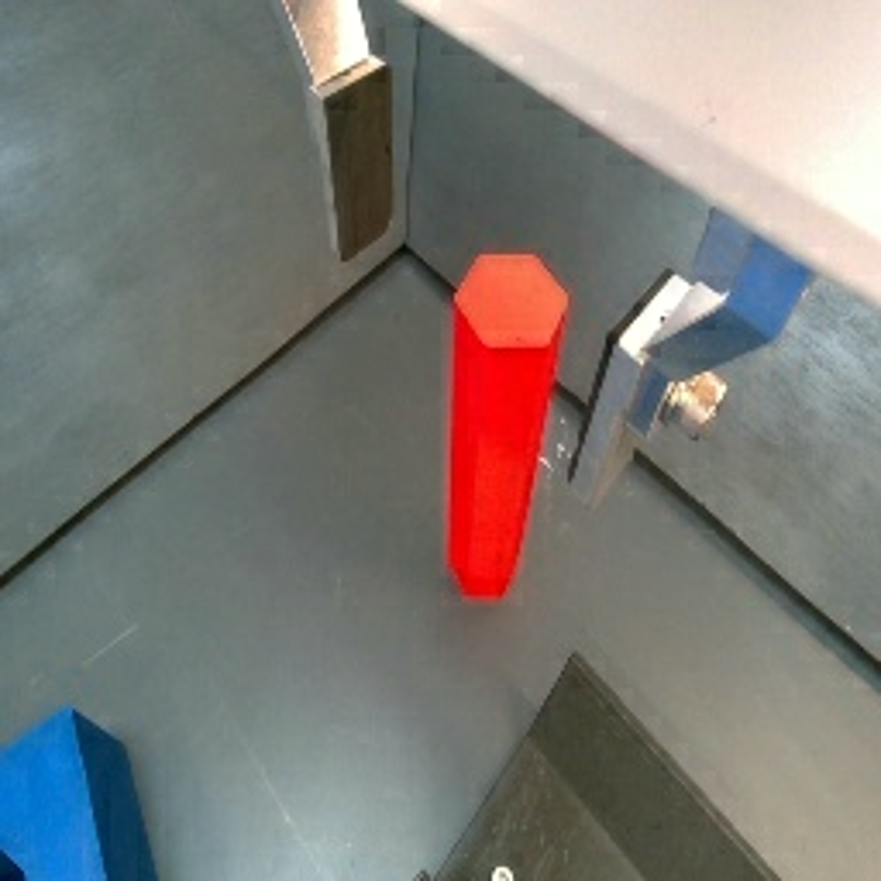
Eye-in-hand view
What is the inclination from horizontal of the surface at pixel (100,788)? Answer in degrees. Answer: 89 degrees
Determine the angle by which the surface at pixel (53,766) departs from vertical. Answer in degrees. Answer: 90 degrees
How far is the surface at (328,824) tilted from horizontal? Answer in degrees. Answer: 0 degrees
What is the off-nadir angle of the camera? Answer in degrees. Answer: 37 degrees
